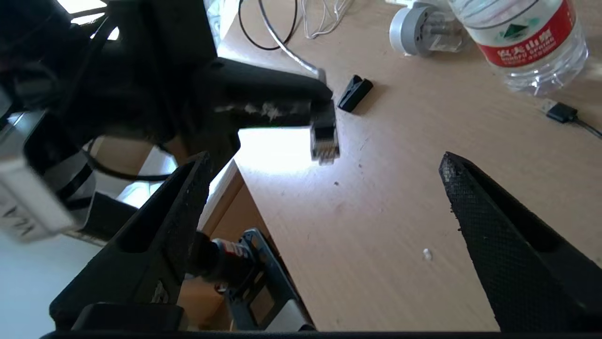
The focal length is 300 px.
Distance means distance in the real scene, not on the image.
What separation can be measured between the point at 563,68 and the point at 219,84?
279 millimetres

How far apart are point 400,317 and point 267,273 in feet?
1.073

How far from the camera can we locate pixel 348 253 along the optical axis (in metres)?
0.389

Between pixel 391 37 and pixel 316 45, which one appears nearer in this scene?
pixel 391 37

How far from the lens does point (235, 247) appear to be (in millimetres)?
607

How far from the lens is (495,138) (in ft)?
0.986

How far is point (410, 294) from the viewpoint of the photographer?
0.315 metres

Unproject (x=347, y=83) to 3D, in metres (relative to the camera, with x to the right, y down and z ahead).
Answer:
(0.076, -0.140, 0.487)

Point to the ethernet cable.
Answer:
(325, 136)

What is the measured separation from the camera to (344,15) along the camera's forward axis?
0.550m

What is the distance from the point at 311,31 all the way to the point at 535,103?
44.9cm

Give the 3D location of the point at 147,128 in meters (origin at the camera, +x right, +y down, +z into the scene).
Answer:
(-0.088, -0.025, 0.175)

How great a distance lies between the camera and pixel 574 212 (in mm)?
241

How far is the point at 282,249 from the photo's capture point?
48.9 centimetres

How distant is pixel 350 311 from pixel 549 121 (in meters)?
0.285

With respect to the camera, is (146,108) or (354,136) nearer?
(146,108)

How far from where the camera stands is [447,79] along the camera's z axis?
0.359 metres

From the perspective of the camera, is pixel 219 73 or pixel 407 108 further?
pixel 407 108
